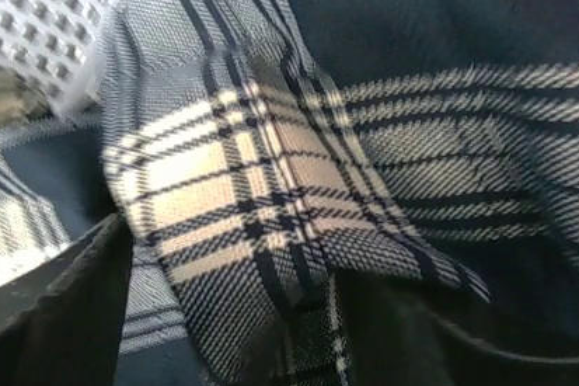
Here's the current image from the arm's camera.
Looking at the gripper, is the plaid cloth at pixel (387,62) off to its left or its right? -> Right
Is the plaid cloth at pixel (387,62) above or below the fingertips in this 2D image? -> Above
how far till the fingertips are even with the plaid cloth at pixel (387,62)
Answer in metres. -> 0.016 metres
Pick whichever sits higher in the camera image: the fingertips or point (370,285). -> The fingertips
